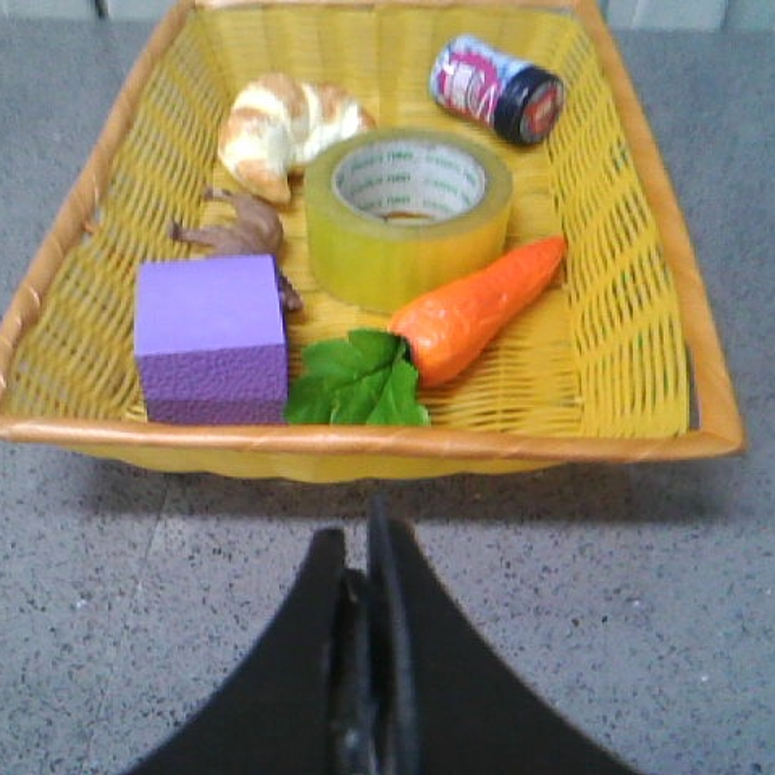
Along the approach direction, how far is the purple block past the fingertips in millimeters? Format: JSON
=> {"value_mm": 200}
Does the purple block lie left or right of the jaws? Format: JSON
=> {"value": "left"}
Are the gripper and the orange carrot aligned to within 29 mm? Format: JSON
=> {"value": false}
If you want to line up with the tape, is it a left or a right move? Format: JSON
=> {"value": "right"}
Can you tell me the distance from the gripper's fingers to the yellow basket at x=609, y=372 in millimeters? Format: JSON
=> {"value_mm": 269}
